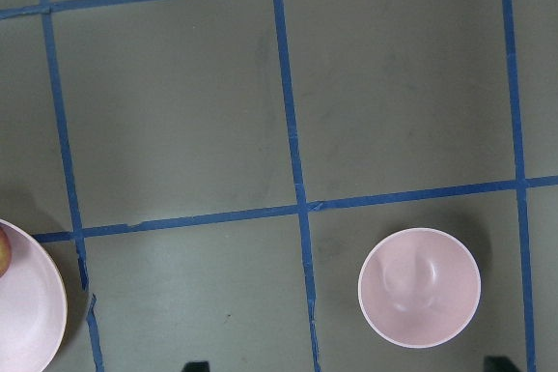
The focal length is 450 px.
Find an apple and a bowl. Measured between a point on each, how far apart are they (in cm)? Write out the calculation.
Apple: pixel (5, 245), depth ≈ 45.8 cm
Bowl: pixel (419, 279), depth ≈ 48.8 cm
Gap in the image plane ≈ 43.3 cm
Depth gap = 48.8 − 45.8 = 3.0 cm
Straight-line distance = √(gap in the image plane² + depth gap²) = √(43.3² + 3.0²) = 43.4 cm
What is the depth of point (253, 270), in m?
0.490
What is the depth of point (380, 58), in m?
0.468
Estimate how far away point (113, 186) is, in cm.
48.1
